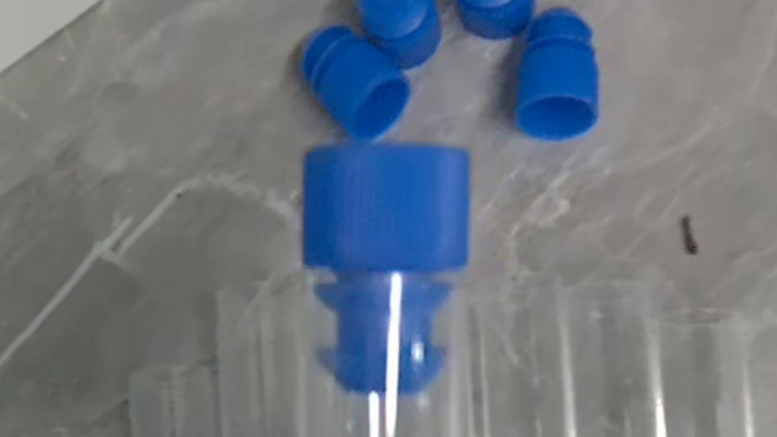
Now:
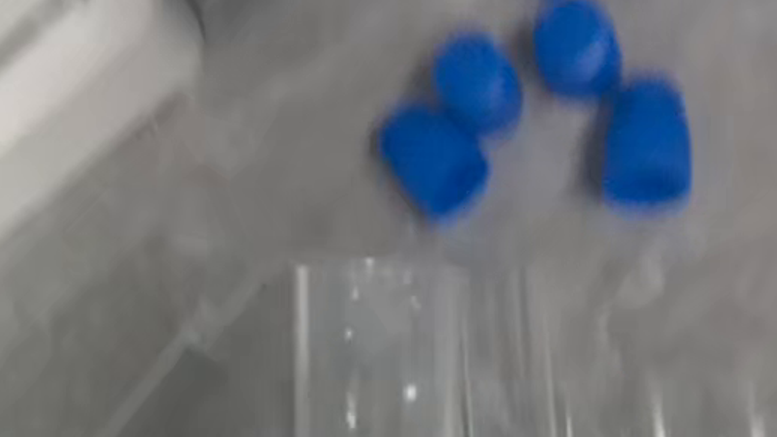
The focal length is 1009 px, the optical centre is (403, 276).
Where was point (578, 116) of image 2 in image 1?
[493, 47]
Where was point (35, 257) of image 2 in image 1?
out of view
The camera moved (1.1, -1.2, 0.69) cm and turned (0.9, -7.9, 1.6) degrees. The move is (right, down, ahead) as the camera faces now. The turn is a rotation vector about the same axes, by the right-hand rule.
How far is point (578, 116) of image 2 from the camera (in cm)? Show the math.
In image 1: (493, 47)
Lens distortion: small, but non-square pixels can throw off triangulation
Depth: about 19.2 cm
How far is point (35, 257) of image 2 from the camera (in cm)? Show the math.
In image 1: out of view, so can't triangulate
Depth: about 22.7 cm
